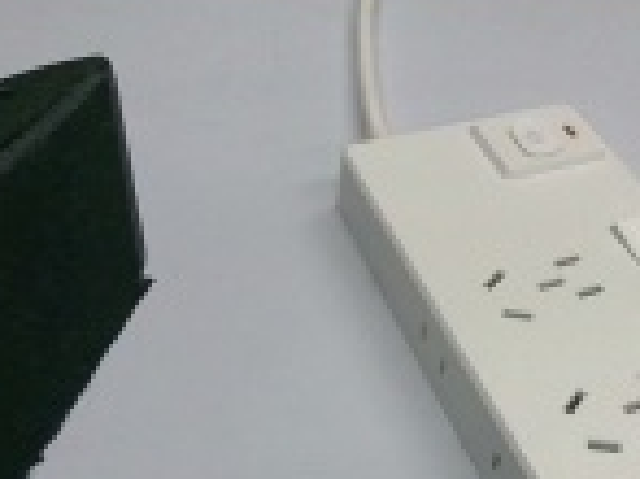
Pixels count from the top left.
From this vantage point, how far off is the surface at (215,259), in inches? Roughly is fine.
around 12 inches
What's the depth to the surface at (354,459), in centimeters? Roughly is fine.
around 25 centimeters
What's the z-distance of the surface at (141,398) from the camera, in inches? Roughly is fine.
around 11 inches
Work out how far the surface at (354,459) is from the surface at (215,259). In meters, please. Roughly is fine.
around 0.08 meters
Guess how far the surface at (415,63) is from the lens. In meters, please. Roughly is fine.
around 0.39 meters
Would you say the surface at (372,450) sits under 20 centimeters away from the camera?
no
